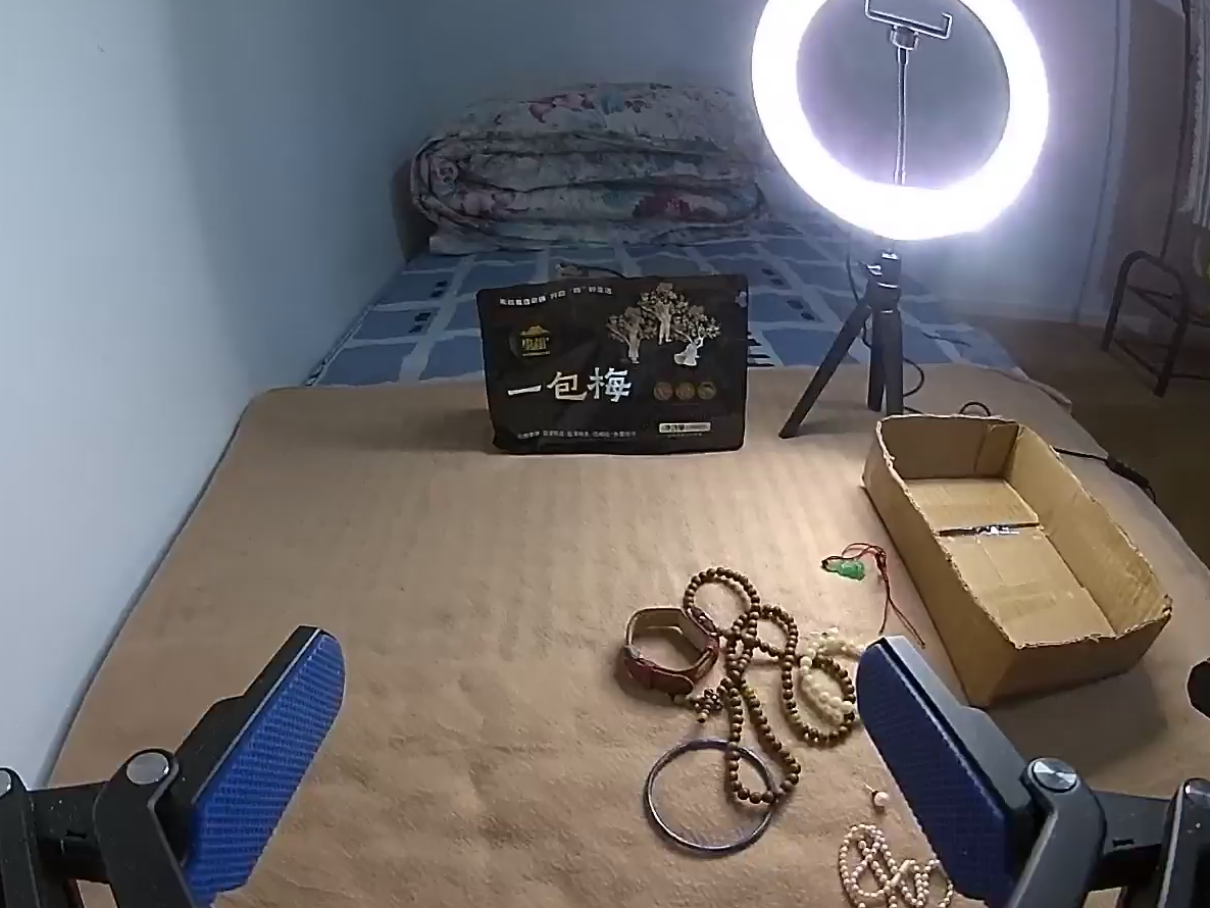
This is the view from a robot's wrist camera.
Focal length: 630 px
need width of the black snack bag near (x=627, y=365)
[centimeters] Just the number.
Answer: 16.1
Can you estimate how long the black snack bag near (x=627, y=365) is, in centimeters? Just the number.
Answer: 23.7
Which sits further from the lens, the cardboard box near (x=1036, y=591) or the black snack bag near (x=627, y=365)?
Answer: black snack bag
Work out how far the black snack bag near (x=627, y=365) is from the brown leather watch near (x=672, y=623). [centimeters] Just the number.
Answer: 25.0
